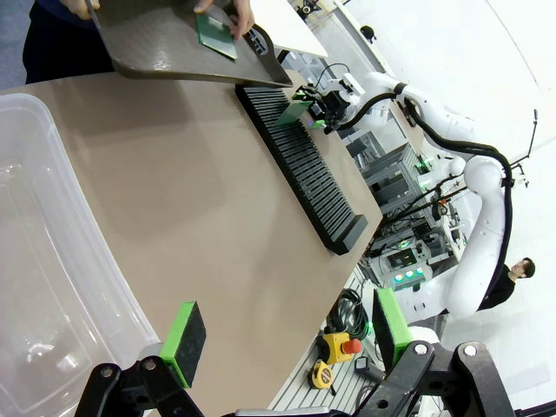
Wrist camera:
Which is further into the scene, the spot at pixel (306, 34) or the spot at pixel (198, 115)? the spot at pixel (306, 34)
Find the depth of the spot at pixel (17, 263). about 0.26 metres
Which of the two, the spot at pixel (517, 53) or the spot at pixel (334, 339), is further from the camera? the spot at pixel (517, 53)
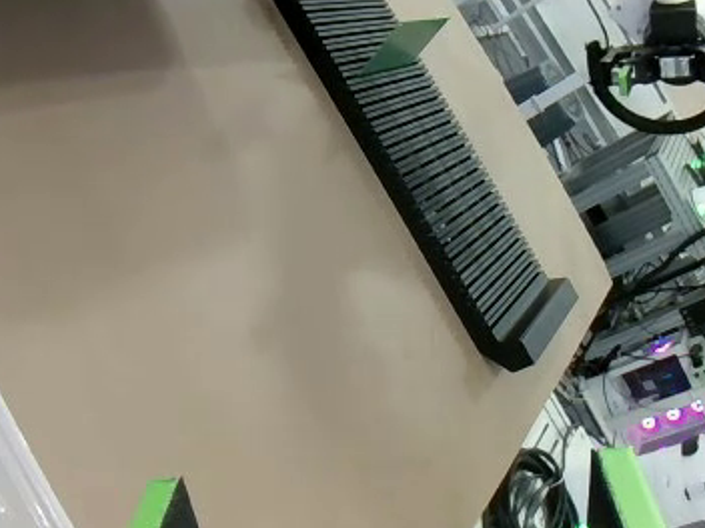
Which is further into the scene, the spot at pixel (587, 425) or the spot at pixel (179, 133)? the spot at pixel (587, 425)
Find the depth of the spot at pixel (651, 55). about 0.68 metres
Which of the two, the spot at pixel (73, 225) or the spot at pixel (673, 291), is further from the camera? the spot at pixel (673, 291)
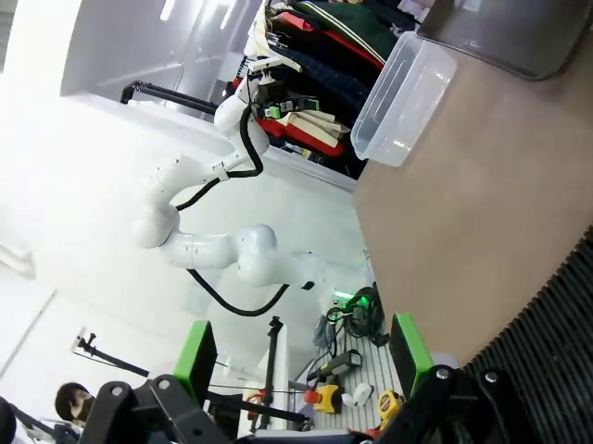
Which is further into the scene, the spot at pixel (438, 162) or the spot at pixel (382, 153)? the spot at pixel (382, 153)
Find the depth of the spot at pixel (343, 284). about 1.00 metres
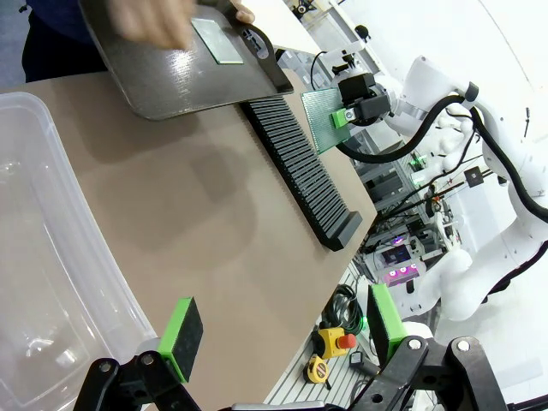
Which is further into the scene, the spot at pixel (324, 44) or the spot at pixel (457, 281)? the spot at pixel (324, 44)
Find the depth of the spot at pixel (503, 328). about 2.51 metres
